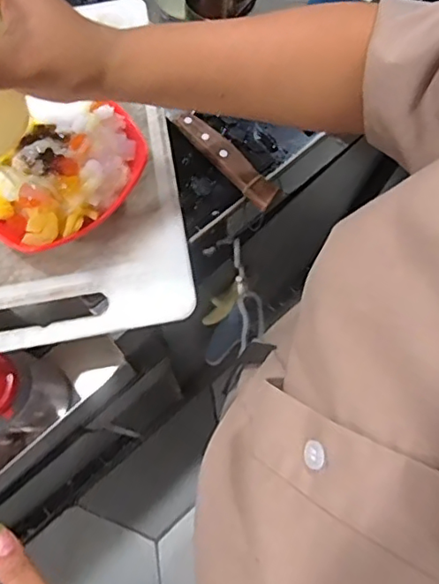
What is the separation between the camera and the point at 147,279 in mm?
484

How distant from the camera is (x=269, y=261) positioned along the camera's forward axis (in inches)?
48.91

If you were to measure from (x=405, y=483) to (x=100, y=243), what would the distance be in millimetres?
322

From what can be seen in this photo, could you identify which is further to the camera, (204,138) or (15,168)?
(204,138)

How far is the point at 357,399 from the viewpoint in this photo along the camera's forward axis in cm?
26.7

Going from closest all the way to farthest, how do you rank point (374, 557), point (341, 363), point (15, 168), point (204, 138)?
point (374, 557) < point (341, 363) < point (15, 168) < point (204, 138)

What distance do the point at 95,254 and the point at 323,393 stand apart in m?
0.26

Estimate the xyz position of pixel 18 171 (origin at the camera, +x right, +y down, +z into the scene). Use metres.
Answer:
(-0.156, -0.095, 0.420)

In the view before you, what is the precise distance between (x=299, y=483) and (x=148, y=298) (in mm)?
244

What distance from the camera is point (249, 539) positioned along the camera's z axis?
10.95 inches

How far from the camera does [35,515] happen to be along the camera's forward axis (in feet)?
4.09

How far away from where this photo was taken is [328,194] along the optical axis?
3.605 feet

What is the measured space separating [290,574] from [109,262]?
0.956ft

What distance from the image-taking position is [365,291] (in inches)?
11.21

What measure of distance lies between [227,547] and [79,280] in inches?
9.91

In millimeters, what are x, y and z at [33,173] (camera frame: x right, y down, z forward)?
(-144, -93, 416)

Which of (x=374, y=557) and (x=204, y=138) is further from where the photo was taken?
(x=204, y=138)

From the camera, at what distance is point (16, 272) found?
0.48 meters

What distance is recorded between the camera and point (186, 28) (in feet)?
1.07

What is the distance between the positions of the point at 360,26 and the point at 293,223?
31.67 inches

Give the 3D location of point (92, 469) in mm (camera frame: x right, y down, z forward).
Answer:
(-274, 355, 1299)

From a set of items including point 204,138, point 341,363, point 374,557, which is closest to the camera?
point 374,557
